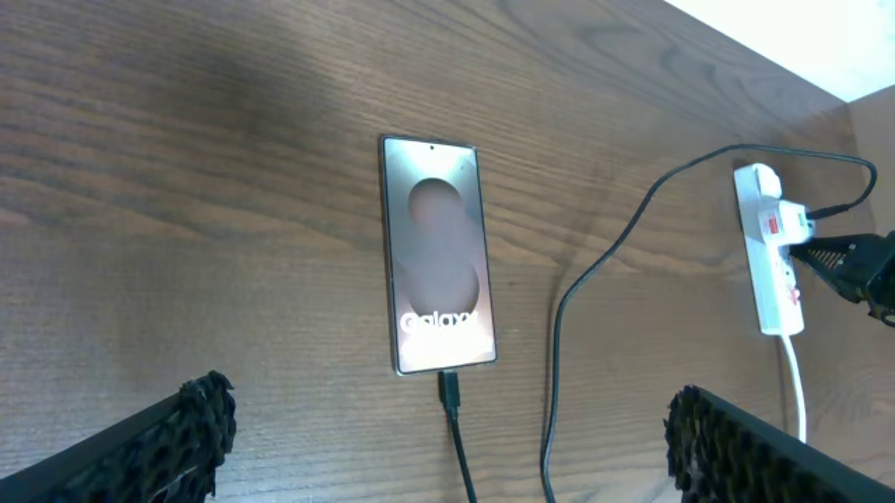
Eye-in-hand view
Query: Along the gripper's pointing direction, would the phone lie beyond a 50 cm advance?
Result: no
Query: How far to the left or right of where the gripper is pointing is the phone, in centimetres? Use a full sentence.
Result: The side-to-side move that centers the gripper on the phone is 1.0 cm to the left.
